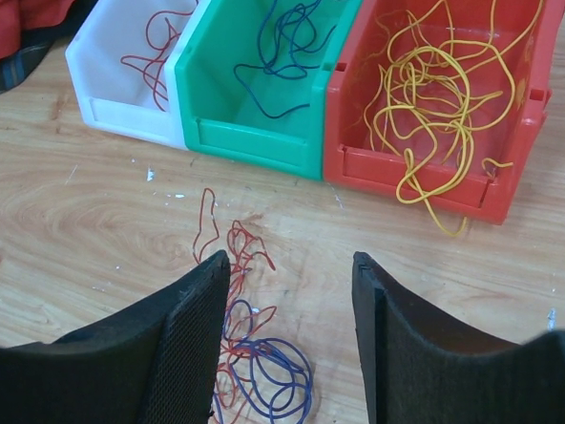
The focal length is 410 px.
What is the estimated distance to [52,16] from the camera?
1.662 feet

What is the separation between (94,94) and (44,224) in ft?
0.438

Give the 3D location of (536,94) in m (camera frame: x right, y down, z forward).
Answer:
(0.137, -0.064, 0.211)

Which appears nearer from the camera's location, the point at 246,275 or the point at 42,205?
the point at 246,275

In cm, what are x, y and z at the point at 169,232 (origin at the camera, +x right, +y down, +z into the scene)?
(-9.4, 1.7, 35.1)

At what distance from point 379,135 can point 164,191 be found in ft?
0.647

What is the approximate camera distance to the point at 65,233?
0.389 metres

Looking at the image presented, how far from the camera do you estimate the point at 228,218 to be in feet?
1.105

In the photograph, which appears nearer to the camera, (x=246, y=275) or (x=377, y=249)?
(x=377, y=249)

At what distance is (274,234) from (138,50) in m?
0.238

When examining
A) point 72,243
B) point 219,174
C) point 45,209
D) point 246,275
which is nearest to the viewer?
point 246,275

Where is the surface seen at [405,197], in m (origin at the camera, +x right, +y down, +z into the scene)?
(0.079, -0.009, 0.258)

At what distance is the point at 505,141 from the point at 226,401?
247mm

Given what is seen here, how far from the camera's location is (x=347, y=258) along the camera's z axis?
29.2cm

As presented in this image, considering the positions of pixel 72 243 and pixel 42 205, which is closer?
pixel 72 243

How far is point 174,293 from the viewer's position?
0.104 metres

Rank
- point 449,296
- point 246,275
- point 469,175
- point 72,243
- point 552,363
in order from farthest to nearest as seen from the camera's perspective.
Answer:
point 72,243, point 246,275, point 449,296, point 469,175, point 552,363

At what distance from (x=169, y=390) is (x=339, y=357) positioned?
0.669 feet

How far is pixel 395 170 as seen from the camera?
0.257m

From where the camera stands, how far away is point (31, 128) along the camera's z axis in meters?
0.462

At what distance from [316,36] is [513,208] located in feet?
0.744

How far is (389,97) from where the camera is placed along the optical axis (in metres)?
0.279

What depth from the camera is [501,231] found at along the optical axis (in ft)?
0.862
